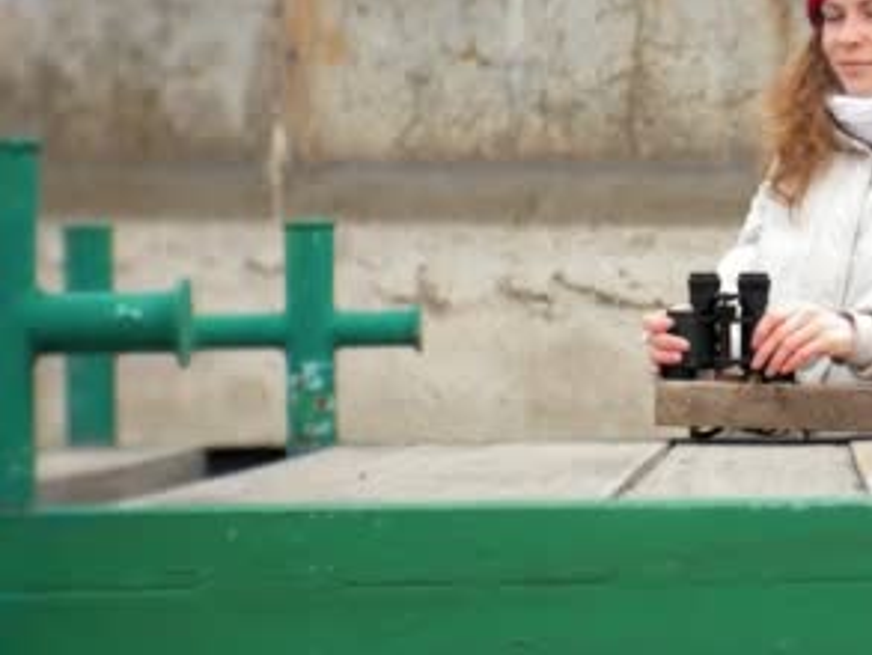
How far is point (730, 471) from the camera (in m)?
8.386
